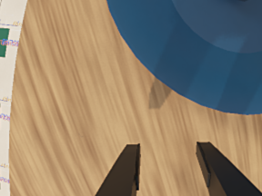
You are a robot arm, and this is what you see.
(1) Please report the distance between the lens and the plate located at <210, 26>.
Solution: The plate located at <210, 26> has a depth from the camera of 16.0cm.
(2) What's the straight distance from point <30, 48> over to the plate located at <210, 26>?
Solution: The direct distance between point <30, 48> and the plate located at <210, 26> works out to 13.0cm.
(3) Camera-to-point <98, 72> range?
Solution: The photo places point <98, 72> at a depth of 17.1cm.
(4) Roughly how far is point <96, 103> from point <164, 106> in the actual scene?
Solution: distance from point <96, 103> to point <164, 106> is roughly 4.9cm
(5) Depth to point <164, 106>, please.
Solution: Measured from the camera, point <164, 106> is 17.4cm away.
